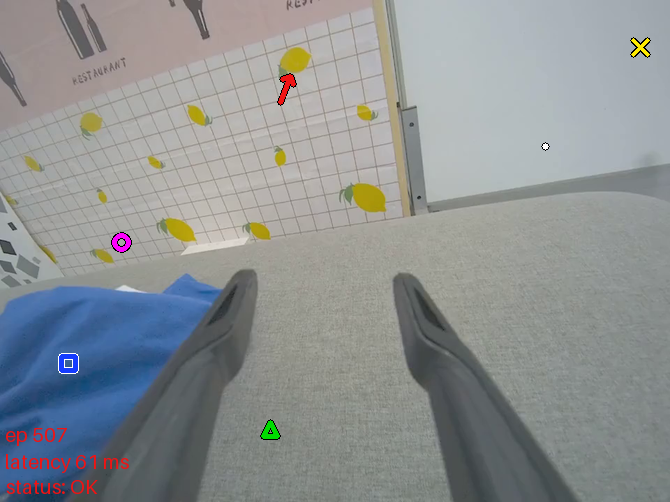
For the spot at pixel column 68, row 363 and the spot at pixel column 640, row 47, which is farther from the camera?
the spot at pixel column 640, row 47
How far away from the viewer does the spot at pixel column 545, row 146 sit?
~98.8cm
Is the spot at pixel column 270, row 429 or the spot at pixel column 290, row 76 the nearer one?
the spot at pixel column 270, row 429
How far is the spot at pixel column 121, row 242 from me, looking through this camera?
~109.0cm
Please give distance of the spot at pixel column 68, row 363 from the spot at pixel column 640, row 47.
~124.5cm
